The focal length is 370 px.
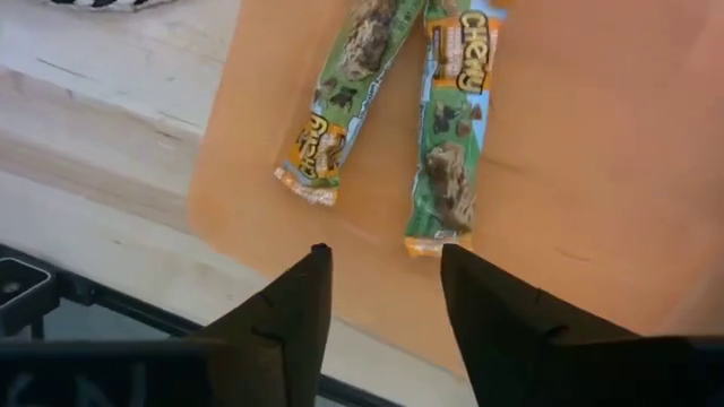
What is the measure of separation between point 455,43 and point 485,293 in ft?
0.383

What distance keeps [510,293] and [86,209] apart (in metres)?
0.290

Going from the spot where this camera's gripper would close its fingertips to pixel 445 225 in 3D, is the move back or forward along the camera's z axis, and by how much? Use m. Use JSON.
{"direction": "forward", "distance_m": 0.076}

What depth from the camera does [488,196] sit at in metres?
0.195

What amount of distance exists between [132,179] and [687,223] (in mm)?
316

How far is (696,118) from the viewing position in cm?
16.3

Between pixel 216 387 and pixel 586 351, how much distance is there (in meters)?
0.049

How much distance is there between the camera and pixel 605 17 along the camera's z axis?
0.521 ft

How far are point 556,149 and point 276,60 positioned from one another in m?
0.151

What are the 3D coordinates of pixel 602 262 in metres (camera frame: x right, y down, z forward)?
(0.128, 0.033, 0.192)

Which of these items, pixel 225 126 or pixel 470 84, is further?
pixel 225 126

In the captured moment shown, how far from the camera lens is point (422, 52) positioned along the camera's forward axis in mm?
180

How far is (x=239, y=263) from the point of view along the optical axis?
0.804 ft

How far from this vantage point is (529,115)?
7.02 inches

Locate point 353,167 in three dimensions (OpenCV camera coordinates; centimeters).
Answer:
(-0.3, -1.8, 20.6)

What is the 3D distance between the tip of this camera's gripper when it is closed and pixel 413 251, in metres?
0.085

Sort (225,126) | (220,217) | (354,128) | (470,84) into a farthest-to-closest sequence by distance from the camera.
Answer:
(220,217), (225,126), (354,128), (470,84)

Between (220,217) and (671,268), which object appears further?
(220,217)

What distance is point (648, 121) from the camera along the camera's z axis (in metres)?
0.167

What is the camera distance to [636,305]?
0.195 meters

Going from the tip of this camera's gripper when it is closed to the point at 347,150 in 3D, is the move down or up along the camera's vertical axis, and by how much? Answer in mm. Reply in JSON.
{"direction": "up", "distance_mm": 43}

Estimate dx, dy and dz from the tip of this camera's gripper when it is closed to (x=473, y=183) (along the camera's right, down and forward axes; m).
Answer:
(0.043, -0.026, 0.064)

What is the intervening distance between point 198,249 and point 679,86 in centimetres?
27.7

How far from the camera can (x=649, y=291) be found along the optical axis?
19.1cm

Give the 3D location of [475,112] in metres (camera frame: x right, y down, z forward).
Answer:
(0.051, -0.039, 0.162)

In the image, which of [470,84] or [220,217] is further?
[220,217]

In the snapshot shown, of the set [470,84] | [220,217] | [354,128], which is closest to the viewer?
[470,84]
